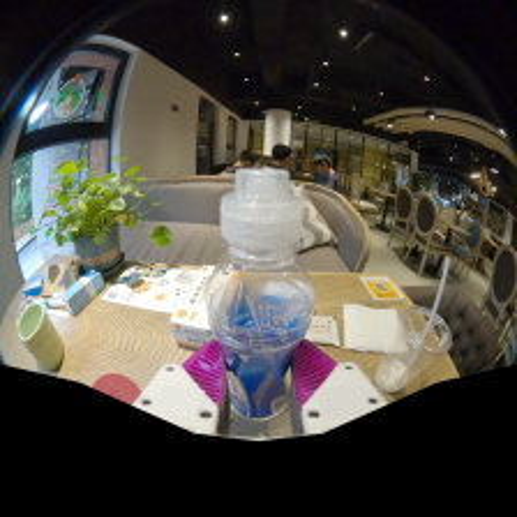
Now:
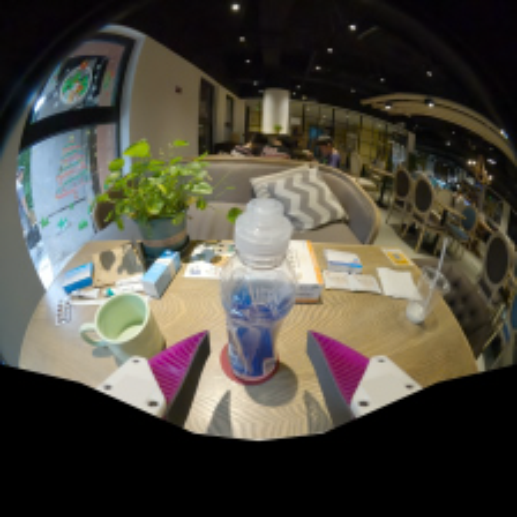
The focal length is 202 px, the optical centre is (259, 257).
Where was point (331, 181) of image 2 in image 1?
[318, 200]
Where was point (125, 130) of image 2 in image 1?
[116, 147]
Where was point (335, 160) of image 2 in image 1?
[332, 181]
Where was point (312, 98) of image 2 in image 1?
[314, 119]
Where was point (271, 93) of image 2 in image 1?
[272, 114]
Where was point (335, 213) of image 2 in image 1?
[321, 236]
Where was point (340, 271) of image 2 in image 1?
hidden
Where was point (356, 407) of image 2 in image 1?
on the gripper
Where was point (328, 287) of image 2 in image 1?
hidden
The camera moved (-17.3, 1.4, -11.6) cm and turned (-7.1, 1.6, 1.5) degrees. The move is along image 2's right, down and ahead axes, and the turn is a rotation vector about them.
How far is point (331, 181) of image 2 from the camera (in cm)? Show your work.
In image 1: (318, 200)
Lens distortion: too large to triangulate
Estimated depth ~ 131.2 cm
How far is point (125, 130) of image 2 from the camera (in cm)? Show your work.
In image 1: (116, 147)
Lens distortion: too large to triangulate
Estimated depth ~ 118.4 cm
